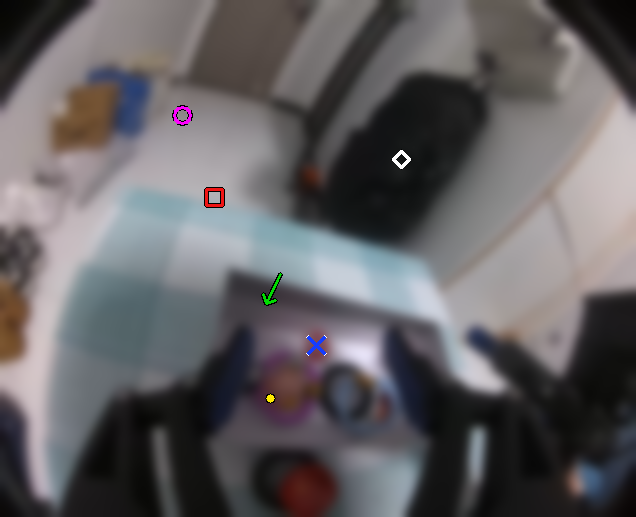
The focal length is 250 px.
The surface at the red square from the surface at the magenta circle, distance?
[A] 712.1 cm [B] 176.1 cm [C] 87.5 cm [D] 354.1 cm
C
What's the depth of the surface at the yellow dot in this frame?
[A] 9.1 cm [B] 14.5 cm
B
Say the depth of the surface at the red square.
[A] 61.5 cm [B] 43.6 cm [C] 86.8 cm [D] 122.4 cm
C
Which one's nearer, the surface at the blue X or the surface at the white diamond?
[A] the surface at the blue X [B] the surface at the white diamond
A
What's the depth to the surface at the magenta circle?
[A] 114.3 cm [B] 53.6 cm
A
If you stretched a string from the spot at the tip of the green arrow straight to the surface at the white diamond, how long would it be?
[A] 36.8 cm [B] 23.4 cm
A
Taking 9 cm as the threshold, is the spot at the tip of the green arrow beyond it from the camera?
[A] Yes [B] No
A
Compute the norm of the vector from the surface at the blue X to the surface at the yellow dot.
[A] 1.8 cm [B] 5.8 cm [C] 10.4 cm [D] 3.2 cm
B
